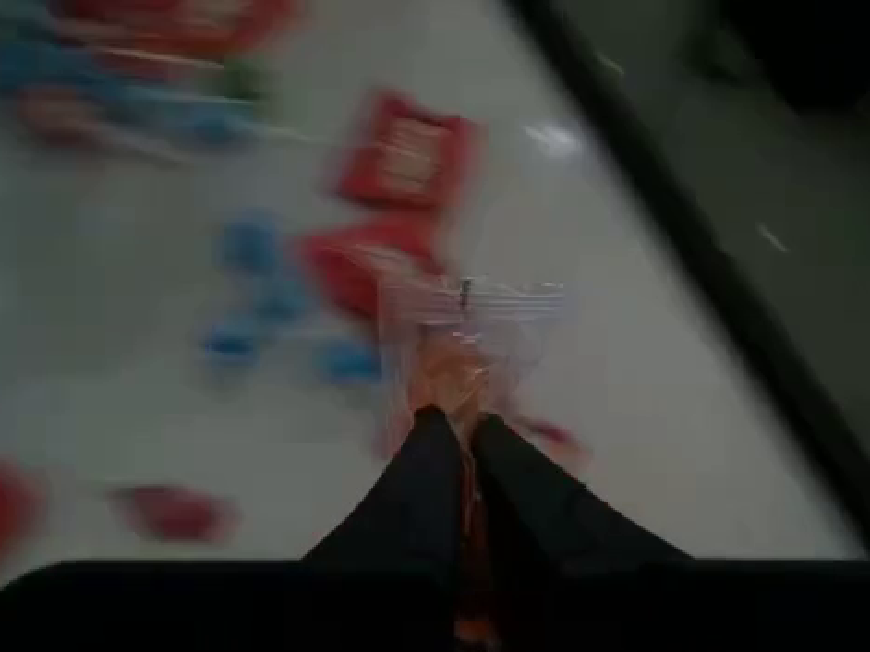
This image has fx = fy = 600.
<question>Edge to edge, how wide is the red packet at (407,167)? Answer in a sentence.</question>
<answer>The red packet at (407,167) measures 6.0 cm across.</answer>
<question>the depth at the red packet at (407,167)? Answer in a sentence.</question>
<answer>In this image, the depth of the red packet at (407,167) is roughly 34.0 cm.</answer>
